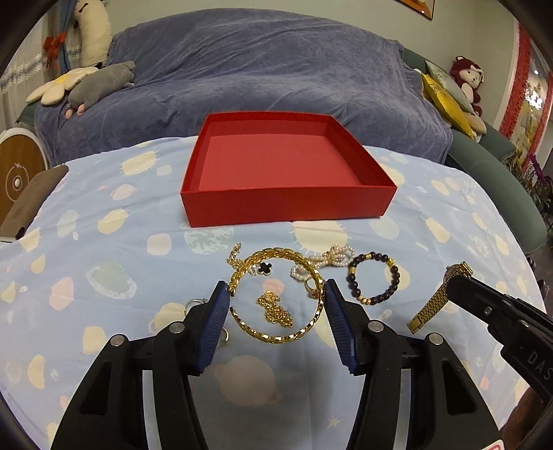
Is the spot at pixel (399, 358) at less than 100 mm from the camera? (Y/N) Y
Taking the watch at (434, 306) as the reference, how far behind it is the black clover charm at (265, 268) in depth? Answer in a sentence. Along the optical axis, the black clover charm at (265, 268) is offset behind the watch at (434, 306) by 74 mm.
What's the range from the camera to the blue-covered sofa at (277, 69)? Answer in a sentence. The blue-covered sofa at (277, 69) has a depth from the camera of 866 mm.
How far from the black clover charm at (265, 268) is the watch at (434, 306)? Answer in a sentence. The real-world distance between the watch at (434, 306) and the black clover charm at (265, 268) is approximately 153 mm.
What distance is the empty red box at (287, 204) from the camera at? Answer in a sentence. From the viewpoint of this photo, the empty red box at (287, 204) is 218 mm away.
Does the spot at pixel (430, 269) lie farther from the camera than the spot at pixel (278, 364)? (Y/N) Y
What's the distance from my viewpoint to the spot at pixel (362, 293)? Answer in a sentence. From where the picture was taken, the spot at pixel (362, 293) is about 190 mm away.
